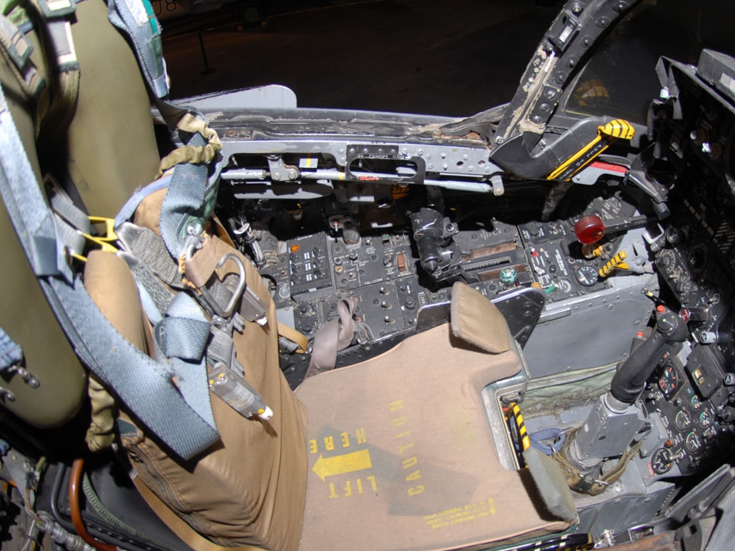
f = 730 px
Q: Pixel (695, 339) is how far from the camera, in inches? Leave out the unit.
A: 46.2
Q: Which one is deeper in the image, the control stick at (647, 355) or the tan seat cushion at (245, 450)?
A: control stick
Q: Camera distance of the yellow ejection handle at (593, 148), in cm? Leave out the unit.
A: 118.4
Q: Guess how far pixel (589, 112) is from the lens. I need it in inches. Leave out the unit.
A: 46.7
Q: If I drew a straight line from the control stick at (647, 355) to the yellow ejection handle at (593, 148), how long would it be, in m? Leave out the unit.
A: 0.345
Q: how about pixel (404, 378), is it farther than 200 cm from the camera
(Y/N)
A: N
